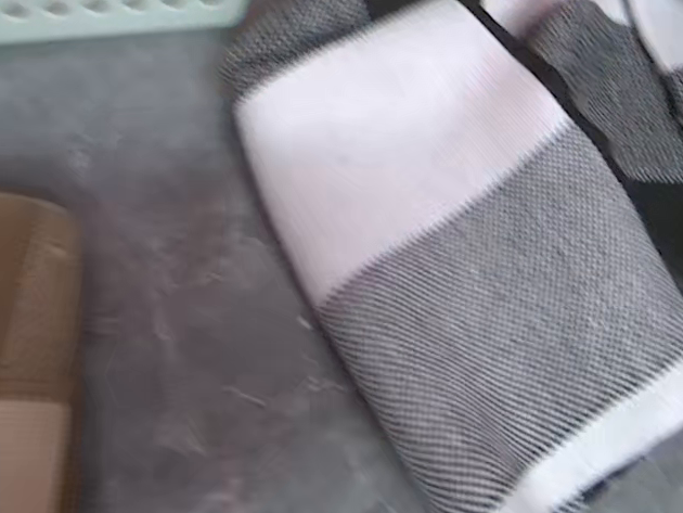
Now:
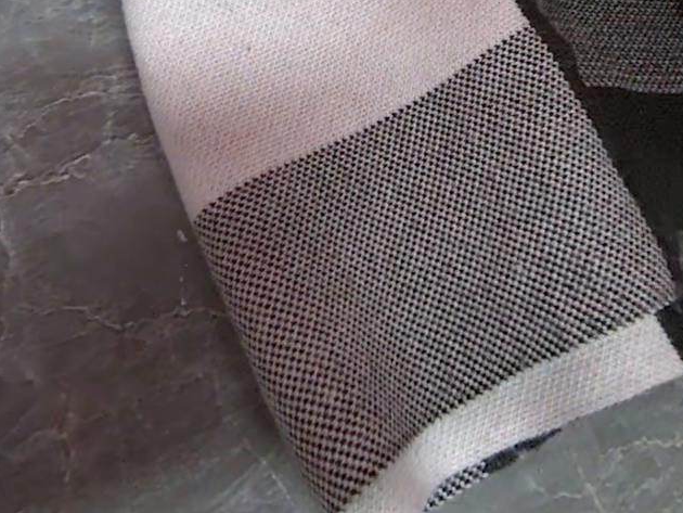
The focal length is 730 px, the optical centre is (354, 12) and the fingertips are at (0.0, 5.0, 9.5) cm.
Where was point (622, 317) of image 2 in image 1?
[680, 356]
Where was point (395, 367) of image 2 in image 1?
[499, 416]
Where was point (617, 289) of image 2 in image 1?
[672, 333]
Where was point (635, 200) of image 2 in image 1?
[666, 265]
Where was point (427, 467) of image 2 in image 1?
[538, 497]
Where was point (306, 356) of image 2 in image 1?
[428, 408]
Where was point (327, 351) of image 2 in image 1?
[445, 403]
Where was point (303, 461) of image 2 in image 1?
[432, 501]
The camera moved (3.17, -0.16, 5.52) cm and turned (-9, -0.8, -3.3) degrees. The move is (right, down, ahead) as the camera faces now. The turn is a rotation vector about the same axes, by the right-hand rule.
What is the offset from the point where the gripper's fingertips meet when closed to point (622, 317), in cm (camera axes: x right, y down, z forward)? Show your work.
Match in image 1: (680, 356)
Lens distortion: small
Corrected for the turn = (680, 356) rotated by (9, 0.8, 3.3) degrees = (656, 243)
Parallax in y = 243 - 317 = -74 px
Pixels from centre = 243 - 12 = 231 px
Depth = (focal length * move down - pixels from centre * move ahead) / parallax = (730 * (-0.16) - 231 * 5.52) / (-74) = (-116.8 - 1275.12) / (-74) = -1391.92 / (-74) = 18.8 cm
Right of the camera ~ 7.0 cm
Down from the camera ~ 7.4 cm
Offset = (right, down, depth) - fingertips = (7.0, 7.4, 18.8) - (0.0, 5.0, 9.5) = (7.0, 2.4, 9.3) cm
Between the fingers? no
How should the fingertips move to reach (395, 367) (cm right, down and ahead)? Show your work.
Match in image 1: (499, 416)
Lens distortion: small
Corrected for the turn = (499, 416) rotated by (9, 0.8, 3.3) degrees = (480, 285)
Parallax in x = 480 - 395 = 85 px
Pixels from centre = 480 - 354 = 126 px
Depth = (focal length * move right - pixels from centre * move ahead) / parallax = (730 * 3.17 - 126 * 5.52) / 85 = (2314.1 - 695.52) / 85 = 1618.58 / 85 = 19.0 cm
Right of the camera ~ 1.1 cm
Down from the camera ~ 8.6 cm
Offset = (right, down, depth) - fingertips = (1.1, 8.6, 19.0) - (0.0, 5.0, 9.5) = (1.1, 3.6, 9.5) cm
Between the fingers? no
